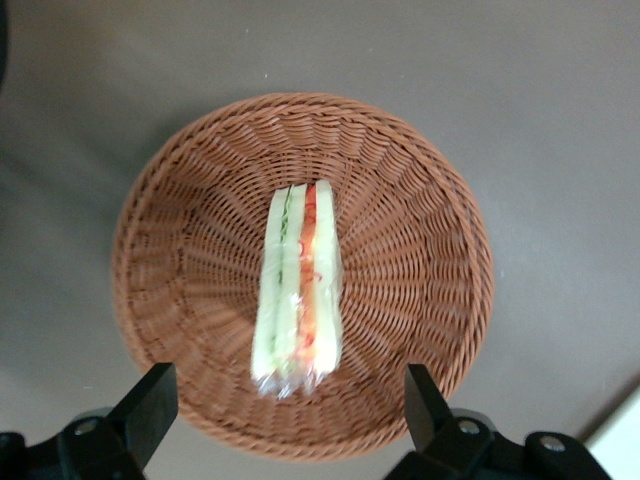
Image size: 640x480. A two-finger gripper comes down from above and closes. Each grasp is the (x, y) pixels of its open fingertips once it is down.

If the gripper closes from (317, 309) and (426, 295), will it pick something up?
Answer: No

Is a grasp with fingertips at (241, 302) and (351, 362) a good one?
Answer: Yes

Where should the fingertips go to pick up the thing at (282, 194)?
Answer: [[237, 315], [357, 297]]

